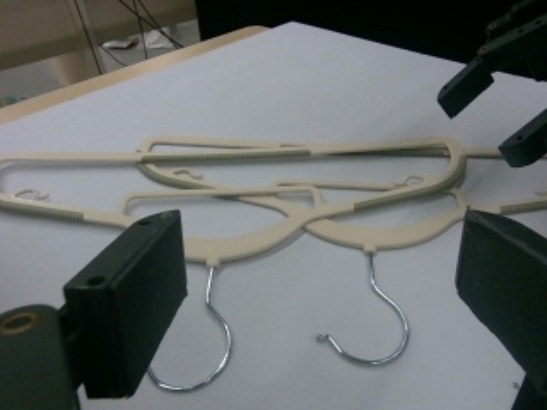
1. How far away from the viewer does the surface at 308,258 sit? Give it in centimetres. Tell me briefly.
Seen from the camera, the surface at 308,258 lies at a depth of 25.4 centimetres.
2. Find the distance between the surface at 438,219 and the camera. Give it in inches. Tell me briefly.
The distance from the camera to the surface at 438,219 is 10.8 inches.
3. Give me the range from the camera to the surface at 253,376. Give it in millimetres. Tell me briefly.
In camera coordinates, the surface at 253,376 has a depth of 195 millimetres.
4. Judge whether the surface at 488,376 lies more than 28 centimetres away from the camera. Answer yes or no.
No.
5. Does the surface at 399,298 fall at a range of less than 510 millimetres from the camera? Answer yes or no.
Yes.
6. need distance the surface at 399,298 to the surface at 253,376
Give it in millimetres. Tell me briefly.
The surface at 399,298 and the surface at 253,376 sit about 100 millimetres from each other.
